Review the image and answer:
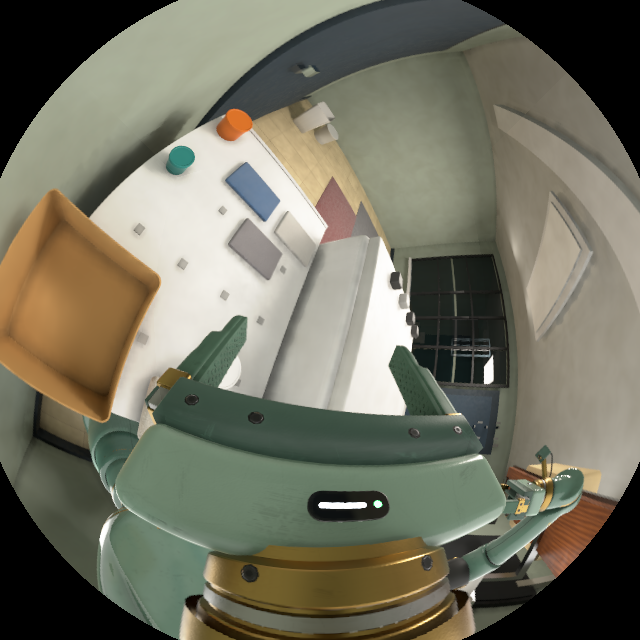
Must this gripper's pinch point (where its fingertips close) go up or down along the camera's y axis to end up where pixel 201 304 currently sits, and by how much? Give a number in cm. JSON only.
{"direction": "up", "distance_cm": 6.0}

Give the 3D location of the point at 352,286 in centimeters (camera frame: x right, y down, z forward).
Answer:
(12.2, -12.6, 78.0)

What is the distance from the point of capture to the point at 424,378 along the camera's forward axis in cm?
11.3

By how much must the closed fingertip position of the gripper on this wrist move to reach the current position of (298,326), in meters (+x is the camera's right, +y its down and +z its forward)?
(-0.085, 0.008, 0.668)

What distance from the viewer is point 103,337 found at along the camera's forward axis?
11.56 inches

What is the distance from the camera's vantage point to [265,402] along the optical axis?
0.060m

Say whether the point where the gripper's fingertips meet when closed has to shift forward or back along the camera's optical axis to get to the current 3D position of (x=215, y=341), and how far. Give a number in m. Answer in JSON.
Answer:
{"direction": "back", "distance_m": 0.047}

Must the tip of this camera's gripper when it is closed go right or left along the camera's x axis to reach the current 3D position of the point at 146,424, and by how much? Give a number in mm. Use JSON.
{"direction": "left", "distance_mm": 414}

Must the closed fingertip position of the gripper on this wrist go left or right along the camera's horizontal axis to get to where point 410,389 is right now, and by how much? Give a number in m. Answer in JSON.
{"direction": "right", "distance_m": 0.055}

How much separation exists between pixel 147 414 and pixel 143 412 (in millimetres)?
13

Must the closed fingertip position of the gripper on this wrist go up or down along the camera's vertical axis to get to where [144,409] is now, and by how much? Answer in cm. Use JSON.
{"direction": "down", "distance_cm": 19.6}

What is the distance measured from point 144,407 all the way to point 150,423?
1.62 inches

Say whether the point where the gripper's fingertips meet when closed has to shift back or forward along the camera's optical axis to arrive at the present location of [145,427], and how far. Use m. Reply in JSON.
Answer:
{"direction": "forward", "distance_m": 0.182}

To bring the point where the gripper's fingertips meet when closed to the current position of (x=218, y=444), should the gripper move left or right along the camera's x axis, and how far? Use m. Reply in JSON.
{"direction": "left", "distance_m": 0.028}

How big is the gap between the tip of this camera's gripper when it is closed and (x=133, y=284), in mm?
498

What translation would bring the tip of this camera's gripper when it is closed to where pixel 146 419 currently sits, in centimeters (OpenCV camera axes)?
(-41.3, 21.9, 18.9)

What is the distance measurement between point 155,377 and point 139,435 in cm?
15.9

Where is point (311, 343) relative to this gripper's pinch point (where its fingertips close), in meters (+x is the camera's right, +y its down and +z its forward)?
(-0.032, 0.066, 0.591)

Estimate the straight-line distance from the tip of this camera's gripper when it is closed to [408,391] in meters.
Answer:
0.069

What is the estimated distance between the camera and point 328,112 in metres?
1.889
